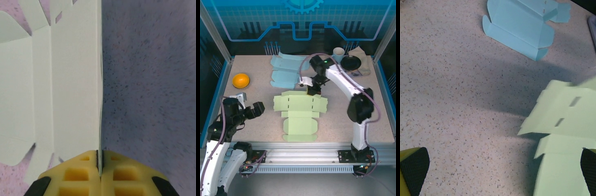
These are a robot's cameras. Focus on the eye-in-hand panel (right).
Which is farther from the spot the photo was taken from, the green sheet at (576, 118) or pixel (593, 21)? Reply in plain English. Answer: Between the green sheet at (576, 118) and pixel (593, 21), the greater distance from the camera belongs to pixel (593, 21).
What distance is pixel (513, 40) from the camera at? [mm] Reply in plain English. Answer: By my estimate, pixel (513, 40) is 409 millimetres from the camera.
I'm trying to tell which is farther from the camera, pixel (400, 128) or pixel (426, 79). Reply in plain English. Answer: Looking at pixel (400, 128) and pixel (426, 79), the one further back is pixel (426, 79).
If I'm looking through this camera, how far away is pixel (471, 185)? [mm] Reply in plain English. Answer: The picture puts pixel (471, 185) at a depth of 273 millimetres.
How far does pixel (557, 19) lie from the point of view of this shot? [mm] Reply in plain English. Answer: The camera sees pixel (557, 19) at a depth of 508 millimetres.
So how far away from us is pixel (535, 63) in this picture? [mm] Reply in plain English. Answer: Pixel (535, 63) appears at a camera distance of 422 millimetres.
